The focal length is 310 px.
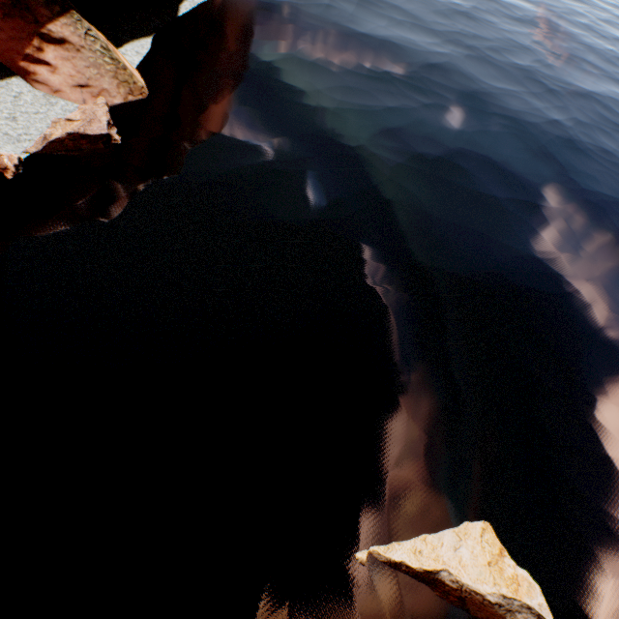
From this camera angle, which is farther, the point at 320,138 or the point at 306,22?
the point at 306,22

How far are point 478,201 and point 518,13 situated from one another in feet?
124

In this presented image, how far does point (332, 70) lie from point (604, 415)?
1966 cm

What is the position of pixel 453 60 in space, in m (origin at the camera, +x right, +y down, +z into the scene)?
(10.21, -17.70, 22.00)

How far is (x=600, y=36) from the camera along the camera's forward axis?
123 feet

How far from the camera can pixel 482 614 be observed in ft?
19.7

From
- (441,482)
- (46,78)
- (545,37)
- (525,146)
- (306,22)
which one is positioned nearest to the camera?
(441,482)

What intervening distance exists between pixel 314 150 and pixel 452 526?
13.3 meters

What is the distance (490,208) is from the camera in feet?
44.8

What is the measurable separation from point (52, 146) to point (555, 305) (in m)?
17.9

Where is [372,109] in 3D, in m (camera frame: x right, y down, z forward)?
(3.23, -10.18, 15.78)

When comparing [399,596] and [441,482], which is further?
[441,482]

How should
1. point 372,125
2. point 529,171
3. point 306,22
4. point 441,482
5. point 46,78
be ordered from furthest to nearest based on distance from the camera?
point 306,22
point 529,171
point 372,125
point 46,78
point 441,482

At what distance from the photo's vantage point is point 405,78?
61.0 feet

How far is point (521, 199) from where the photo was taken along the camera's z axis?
1459cm

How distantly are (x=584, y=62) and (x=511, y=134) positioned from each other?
2340cm

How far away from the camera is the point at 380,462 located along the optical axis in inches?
285

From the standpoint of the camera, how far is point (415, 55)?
68.2ft

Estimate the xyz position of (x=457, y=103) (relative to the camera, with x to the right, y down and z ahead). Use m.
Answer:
(8.86, -12.26, 18.47)

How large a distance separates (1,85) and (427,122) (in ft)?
57.8

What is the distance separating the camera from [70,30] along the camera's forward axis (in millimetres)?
11109

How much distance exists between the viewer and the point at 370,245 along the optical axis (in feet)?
35.3

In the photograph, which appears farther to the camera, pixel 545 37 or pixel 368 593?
pixel 545 37
